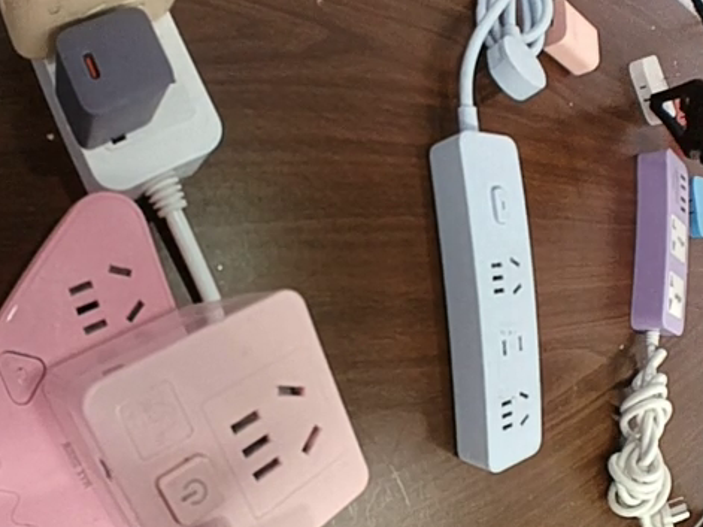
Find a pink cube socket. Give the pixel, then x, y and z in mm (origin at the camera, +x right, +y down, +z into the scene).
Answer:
(223,451), at (-28, 40, 101)

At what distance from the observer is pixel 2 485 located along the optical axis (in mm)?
112

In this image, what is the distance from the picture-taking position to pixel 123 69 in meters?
0.121

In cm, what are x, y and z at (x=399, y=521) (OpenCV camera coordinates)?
(2.5, 13.2, 23.3)

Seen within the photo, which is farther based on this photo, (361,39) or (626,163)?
(626,163)

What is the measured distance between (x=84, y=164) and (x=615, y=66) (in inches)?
17.02

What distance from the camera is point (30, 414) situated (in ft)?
0.400

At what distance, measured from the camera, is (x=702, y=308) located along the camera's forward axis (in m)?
0.466

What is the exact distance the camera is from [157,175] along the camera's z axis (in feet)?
0.521

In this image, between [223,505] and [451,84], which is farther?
[451,84]

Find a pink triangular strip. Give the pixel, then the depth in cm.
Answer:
(8, 438), 11.6 cm

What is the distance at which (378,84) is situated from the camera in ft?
0.805

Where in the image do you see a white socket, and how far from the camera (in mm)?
(148,138), 156 mm

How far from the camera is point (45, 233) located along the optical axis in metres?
0.161

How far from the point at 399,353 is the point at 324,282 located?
53mm

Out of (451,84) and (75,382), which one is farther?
(451,84)

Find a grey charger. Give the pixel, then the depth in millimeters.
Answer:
[112,70], 120 millimeters

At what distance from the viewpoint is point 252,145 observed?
208 millimetres

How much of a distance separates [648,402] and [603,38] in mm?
314

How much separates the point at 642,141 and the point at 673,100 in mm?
58

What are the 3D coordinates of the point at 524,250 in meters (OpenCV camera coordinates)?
(0.090, -0.008, 0.252)
